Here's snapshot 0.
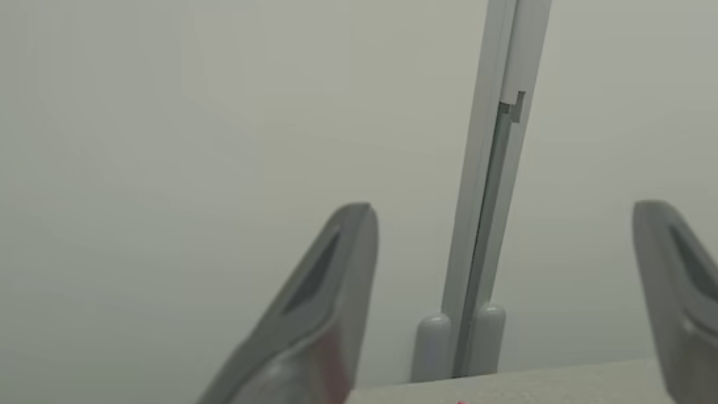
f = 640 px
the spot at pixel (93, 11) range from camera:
544 millimetres.
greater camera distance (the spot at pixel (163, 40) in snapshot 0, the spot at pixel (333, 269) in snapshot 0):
The spot at pixel (163, 40) in snapshot 0.
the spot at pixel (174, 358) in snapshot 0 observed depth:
682 millimetres.
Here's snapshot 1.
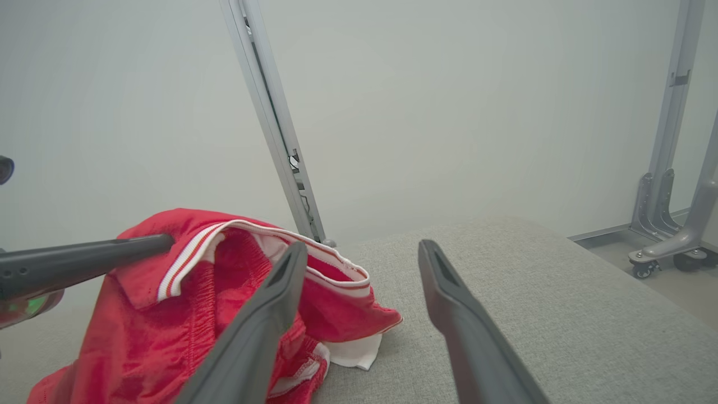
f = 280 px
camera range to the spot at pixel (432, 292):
88 millimetres.
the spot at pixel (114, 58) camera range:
562 millimetres.
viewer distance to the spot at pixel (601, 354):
207 millimetres.
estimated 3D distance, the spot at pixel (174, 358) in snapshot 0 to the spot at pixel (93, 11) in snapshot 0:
327 millimetres.
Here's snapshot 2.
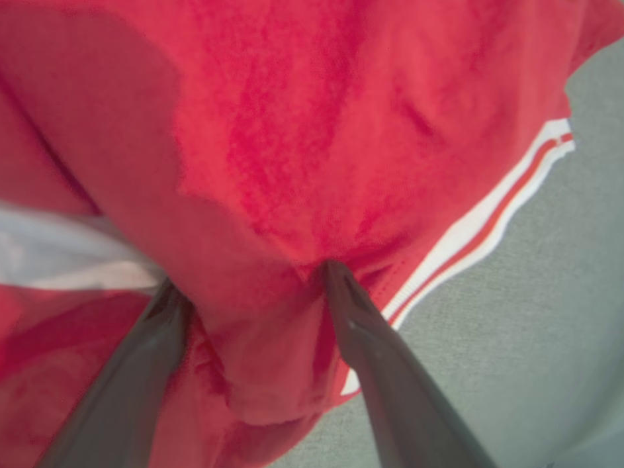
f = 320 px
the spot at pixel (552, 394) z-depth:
304 millimetres.
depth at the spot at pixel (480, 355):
212 millimetres.
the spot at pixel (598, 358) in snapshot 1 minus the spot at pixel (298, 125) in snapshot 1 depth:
-456 millimetres.
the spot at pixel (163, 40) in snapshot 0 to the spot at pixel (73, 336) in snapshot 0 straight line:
281 millimetres.
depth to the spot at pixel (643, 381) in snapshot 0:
448 millimetres.
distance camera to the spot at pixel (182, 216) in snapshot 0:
625 millimetres.
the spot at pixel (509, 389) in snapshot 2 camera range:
252 millimetres.
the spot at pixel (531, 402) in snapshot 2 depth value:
285 millimetres.
